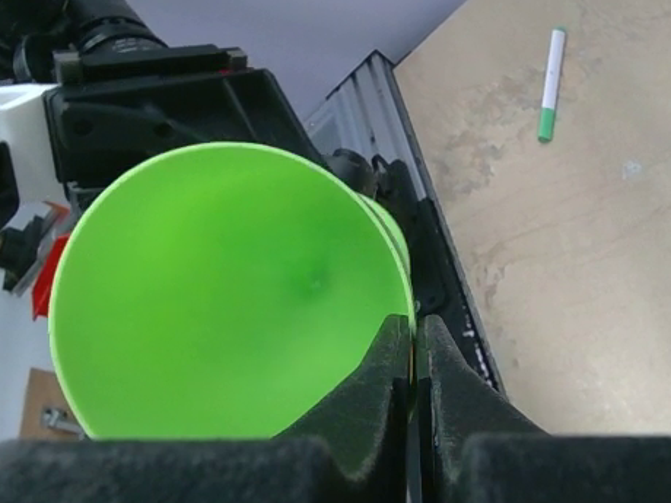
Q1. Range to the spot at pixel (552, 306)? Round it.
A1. 0.51 m.

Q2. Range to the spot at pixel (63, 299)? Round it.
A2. 0.15 m.

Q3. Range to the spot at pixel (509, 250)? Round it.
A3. 0.56 m.

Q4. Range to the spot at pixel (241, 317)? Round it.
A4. 0.18 m.

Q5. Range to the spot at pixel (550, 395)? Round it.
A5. 0.48 m.

